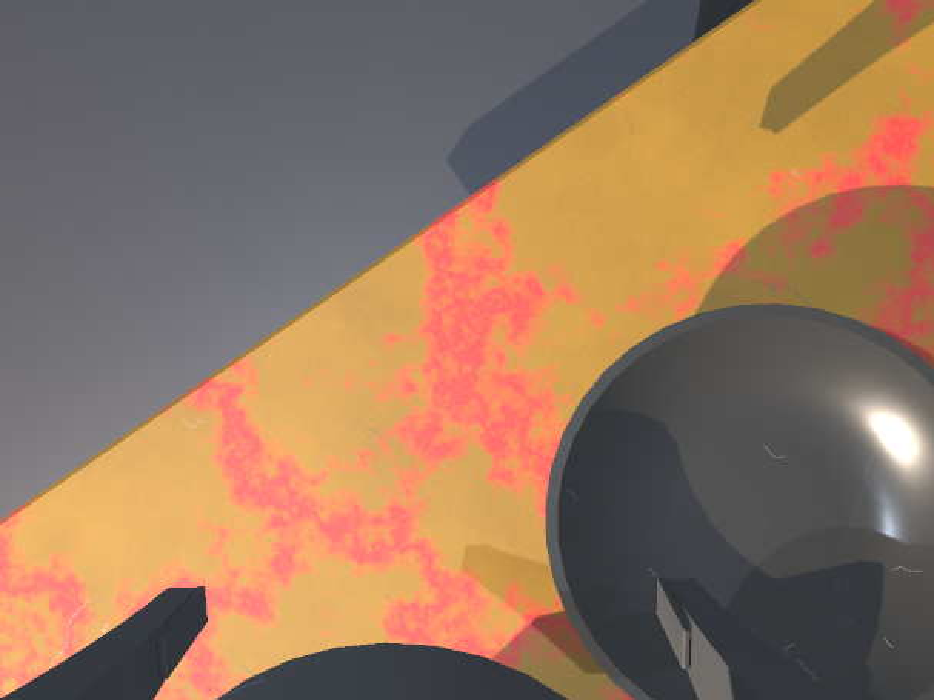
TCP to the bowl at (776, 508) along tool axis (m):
0.05
